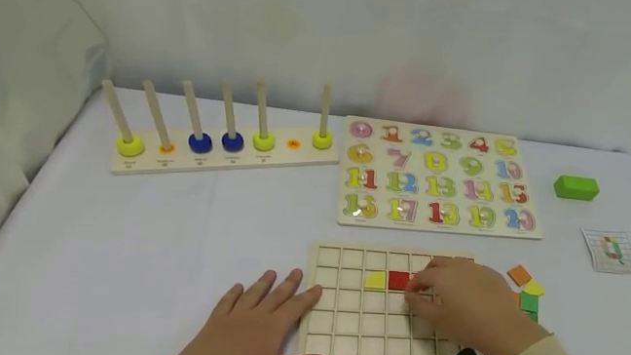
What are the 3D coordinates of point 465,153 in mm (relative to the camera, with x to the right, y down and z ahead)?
(245, -43, 725)

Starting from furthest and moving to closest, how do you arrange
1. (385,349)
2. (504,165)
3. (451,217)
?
(504,165), (451,217), (385,349)

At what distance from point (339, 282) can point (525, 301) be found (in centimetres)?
24.6

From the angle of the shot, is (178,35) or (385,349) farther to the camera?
(178,35)

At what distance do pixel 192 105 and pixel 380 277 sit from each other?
334 mm

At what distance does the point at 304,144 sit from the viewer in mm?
706

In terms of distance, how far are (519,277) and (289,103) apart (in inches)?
19.42

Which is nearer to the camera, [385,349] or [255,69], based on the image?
[385,349]

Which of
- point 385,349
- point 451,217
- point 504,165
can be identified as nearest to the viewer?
point 385,349

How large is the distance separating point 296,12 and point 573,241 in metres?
0.546

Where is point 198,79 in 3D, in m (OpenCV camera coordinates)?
(-0.186, -0.177, 0.802)

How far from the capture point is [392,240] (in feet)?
2.009

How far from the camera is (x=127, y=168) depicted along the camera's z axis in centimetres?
67.2

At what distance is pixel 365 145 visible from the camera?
2.349ft

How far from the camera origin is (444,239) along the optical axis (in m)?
0.620

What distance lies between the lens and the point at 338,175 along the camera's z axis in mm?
677

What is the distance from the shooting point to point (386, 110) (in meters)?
0.782

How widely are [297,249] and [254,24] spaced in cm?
36.1

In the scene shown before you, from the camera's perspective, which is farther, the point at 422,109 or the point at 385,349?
the point at 422,109

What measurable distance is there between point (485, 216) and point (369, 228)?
6.93 inches

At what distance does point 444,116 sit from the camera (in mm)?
755

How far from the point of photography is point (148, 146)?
69.7 centimetres

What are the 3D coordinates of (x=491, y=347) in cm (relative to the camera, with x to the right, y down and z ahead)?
(16.7, 18.1, 41.6)
